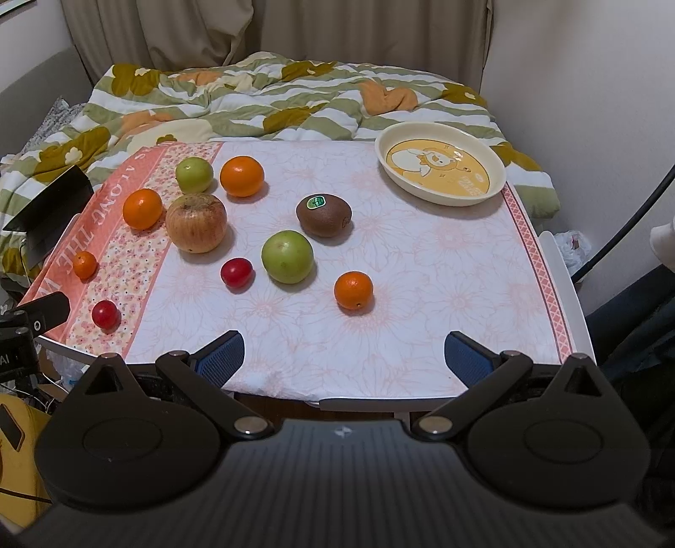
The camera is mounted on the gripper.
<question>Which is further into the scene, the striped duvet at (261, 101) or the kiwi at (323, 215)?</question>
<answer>striped duvet</answer>
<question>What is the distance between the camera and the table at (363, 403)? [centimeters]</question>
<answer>24.8</answer>
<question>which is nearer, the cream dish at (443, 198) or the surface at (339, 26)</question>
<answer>cream dish at (443, 198)</answer>
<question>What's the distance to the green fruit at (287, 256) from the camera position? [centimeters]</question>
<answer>29.5</answer>
